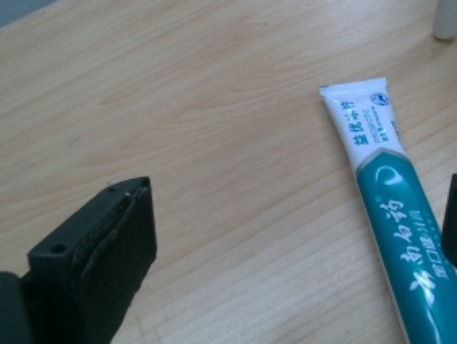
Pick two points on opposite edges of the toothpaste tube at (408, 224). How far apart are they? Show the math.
True span: about 3.2 cm
Endpoints: (375, 237), (433, 216)
Span in pixels = sqrt((433 - 375)^2 + (237 - 216)^2) = 62 px
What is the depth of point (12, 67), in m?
0.34
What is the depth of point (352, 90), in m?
0.23
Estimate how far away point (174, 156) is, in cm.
25.3
